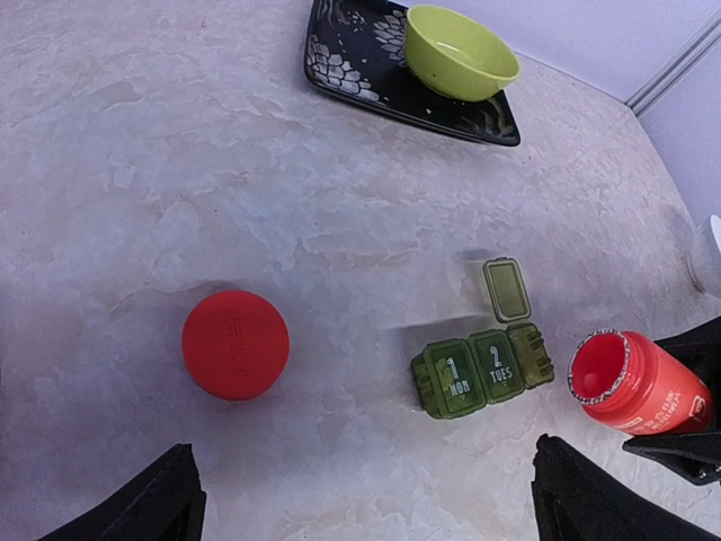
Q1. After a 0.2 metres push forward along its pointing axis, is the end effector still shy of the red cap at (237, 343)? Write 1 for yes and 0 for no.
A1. 0

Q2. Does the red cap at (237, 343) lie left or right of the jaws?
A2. Confirmed: left.

